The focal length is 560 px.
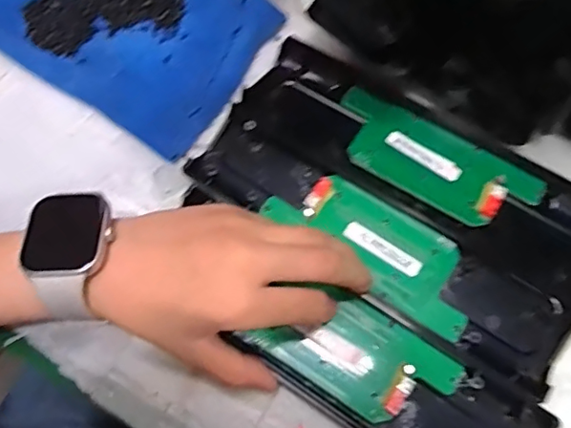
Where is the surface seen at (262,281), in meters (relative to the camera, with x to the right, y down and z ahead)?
(-0.011, 0.033, 0.271)

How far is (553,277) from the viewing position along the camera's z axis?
336 mm

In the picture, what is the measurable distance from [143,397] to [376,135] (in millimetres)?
215

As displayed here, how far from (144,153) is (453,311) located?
0.220 meters

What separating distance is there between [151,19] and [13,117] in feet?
0.384

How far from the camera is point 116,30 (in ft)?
1.305

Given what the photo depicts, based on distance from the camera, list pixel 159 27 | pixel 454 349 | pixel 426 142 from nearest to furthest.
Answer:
pixel 454 349 < pixel 426 142 < pixel 159 27

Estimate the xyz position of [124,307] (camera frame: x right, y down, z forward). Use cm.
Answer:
(-7.9, 4.6, 27.5)

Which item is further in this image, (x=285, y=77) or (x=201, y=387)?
(x=285, y=77)

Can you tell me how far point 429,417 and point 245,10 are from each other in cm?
29.0

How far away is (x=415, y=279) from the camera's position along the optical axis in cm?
33.5

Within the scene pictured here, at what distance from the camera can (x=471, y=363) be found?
316 millimetres

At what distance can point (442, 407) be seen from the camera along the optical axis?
317 mm

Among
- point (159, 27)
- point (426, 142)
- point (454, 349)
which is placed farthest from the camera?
point (159, 27)

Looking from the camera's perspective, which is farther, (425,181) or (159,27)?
(159,27)

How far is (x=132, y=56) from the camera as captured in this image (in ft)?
1.283

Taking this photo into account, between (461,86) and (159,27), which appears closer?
(461,86)

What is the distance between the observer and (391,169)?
0.352 meters

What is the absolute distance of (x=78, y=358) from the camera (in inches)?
13.13

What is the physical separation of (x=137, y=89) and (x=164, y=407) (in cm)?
20.9

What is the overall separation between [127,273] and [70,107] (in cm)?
16.5

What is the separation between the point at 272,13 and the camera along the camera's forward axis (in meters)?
0.394

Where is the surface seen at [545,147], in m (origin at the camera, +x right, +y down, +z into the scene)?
(0.169, -0.043, 0.363)
